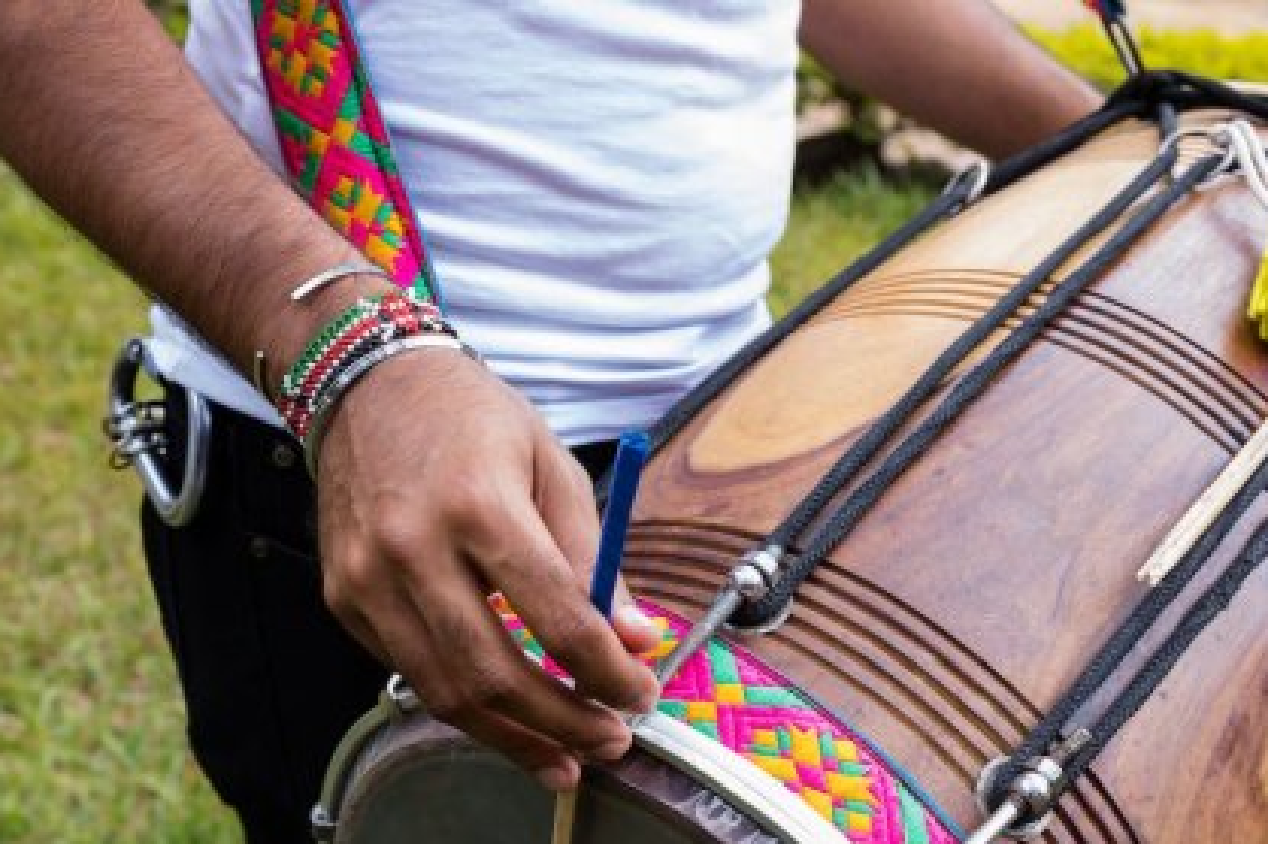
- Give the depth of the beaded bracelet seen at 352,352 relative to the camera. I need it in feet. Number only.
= 4.1
